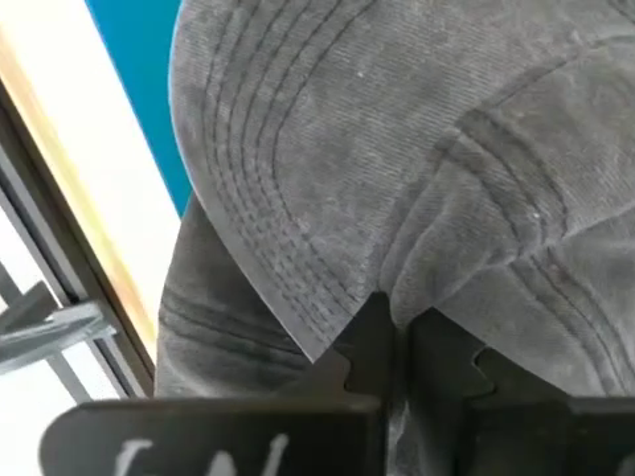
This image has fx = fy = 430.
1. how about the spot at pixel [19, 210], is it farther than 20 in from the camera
No
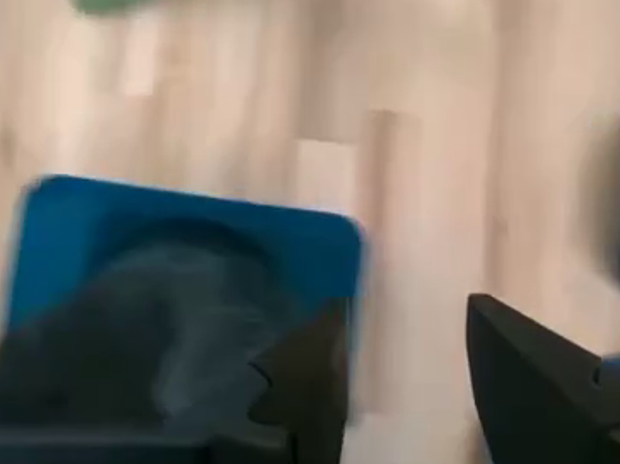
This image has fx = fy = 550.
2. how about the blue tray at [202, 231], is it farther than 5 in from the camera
Yes
